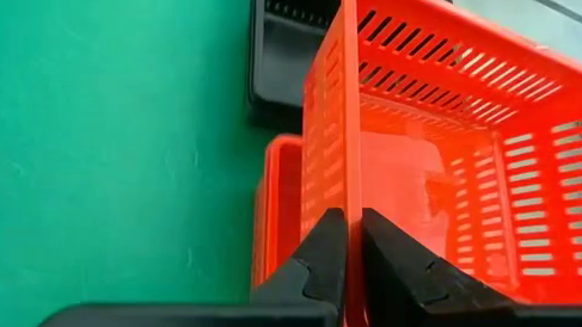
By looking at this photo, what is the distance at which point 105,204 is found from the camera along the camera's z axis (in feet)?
0.689

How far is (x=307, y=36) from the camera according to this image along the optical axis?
0.291m

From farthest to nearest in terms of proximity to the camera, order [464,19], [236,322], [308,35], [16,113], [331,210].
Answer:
[308,35] → [16,113] → [464,19] → [331,210] → [236,322]

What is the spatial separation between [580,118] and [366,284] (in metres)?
0.165

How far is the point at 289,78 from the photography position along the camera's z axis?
0.282 m

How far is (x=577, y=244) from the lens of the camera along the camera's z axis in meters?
0.176

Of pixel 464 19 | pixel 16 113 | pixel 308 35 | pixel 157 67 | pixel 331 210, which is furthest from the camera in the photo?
pixel 308 35

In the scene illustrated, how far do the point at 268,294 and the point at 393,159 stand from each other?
140 mm

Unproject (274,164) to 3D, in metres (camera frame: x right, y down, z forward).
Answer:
(-0.008, 0.000, 0.187)

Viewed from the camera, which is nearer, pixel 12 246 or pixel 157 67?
pixel 12 246

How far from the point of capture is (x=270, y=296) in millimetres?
61

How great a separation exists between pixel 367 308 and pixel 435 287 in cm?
3.1

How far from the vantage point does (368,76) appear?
0.588ft

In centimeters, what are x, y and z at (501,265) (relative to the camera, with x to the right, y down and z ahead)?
(10.8, 5.3, 19.4)

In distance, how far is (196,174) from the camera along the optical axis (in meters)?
0.235

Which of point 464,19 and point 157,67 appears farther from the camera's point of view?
point 157,67

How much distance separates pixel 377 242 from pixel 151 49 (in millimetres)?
215

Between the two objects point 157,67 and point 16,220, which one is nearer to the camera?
point 16,220

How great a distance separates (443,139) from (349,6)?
0.110 metres

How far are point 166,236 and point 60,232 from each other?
51 millimetres

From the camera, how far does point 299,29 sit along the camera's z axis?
28.7 cm

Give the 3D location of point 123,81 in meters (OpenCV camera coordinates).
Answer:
(-0.098, -0.048, 0.233)

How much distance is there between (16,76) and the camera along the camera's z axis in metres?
0.210
